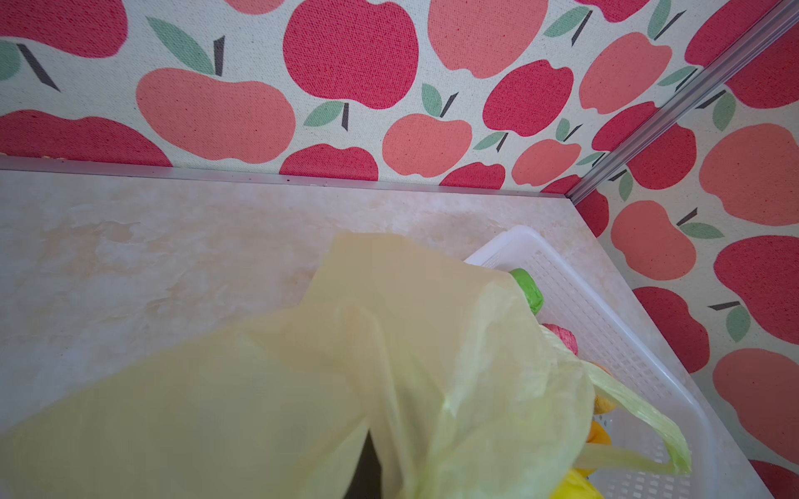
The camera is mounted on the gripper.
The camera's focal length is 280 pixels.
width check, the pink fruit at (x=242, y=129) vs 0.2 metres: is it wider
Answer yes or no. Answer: No
